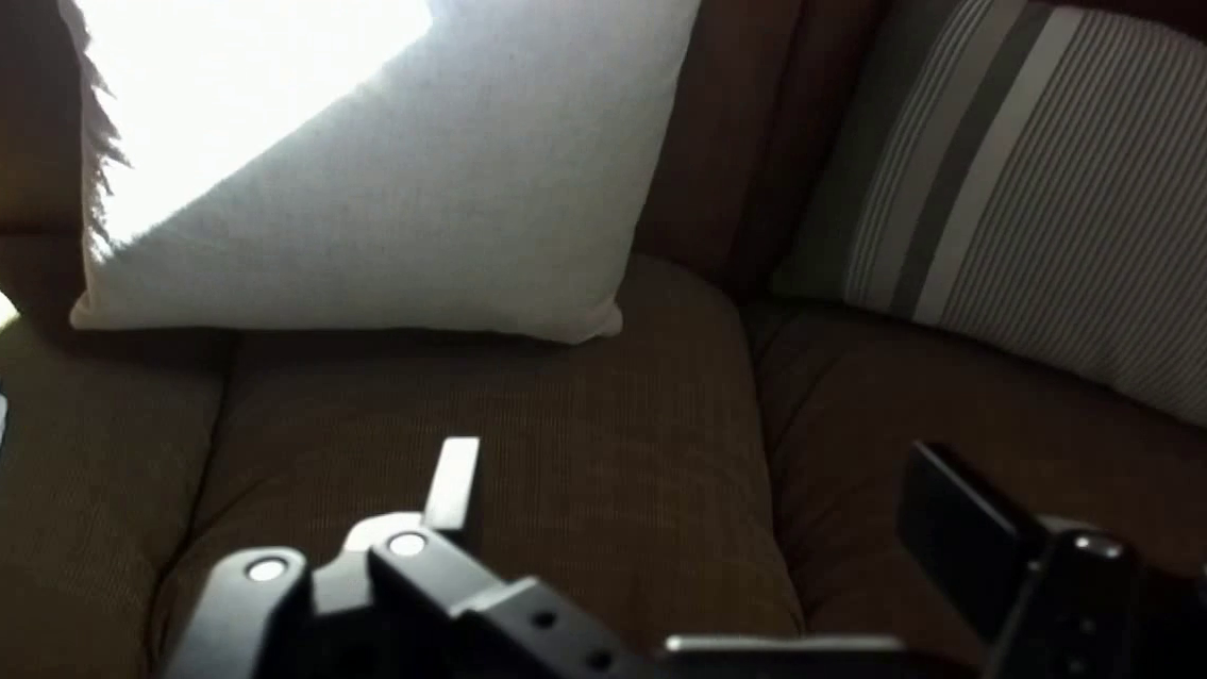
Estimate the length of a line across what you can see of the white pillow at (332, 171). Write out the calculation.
Real size ≈ 38.9 cm
Edges: (84, 171), (652, 171)
Apparent size = 652 - 84 = 568 px
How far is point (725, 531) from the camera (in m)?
0.675
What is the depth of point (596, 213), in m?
0.563
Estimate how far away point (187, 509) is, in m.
0.687
